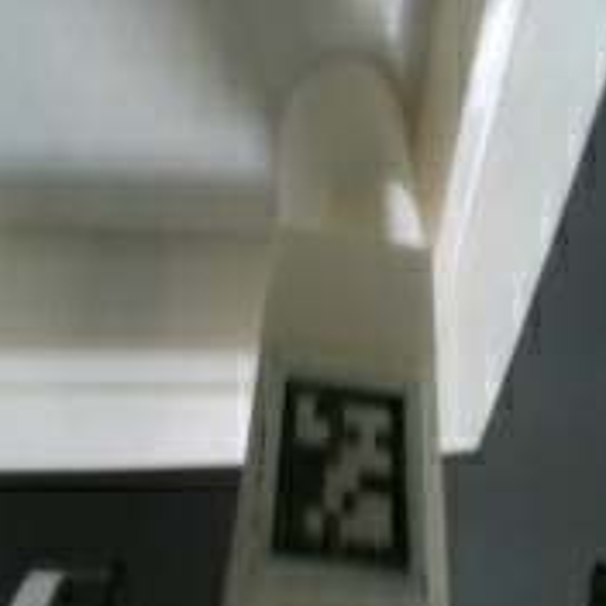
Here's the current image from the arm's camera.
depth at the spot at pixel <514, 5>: 95 mm.
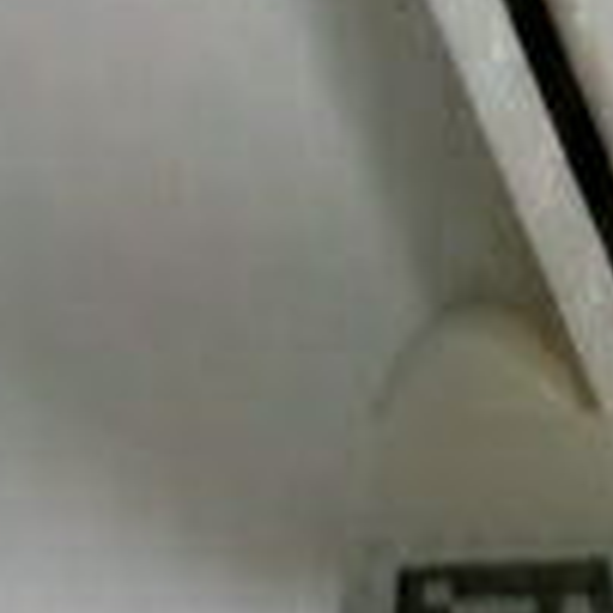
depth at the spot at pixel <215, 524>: 138 mm.
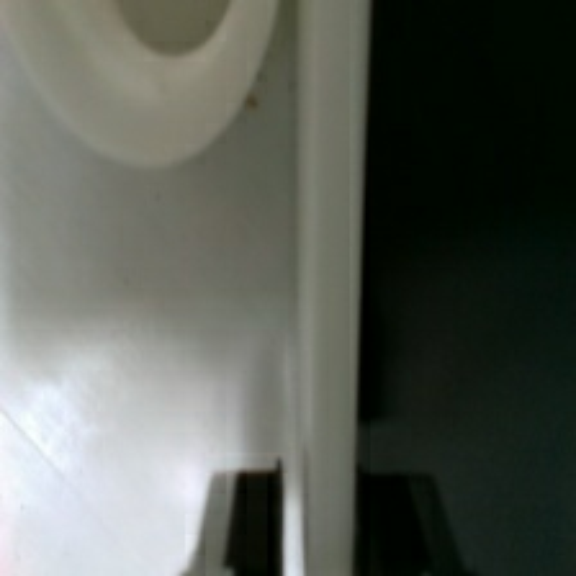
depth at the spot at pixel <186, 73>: 79 mm.
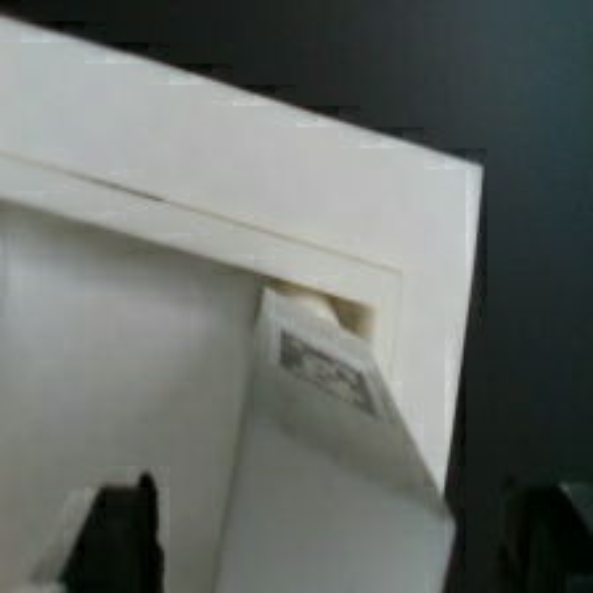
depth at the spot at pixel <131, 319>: 140 mm.
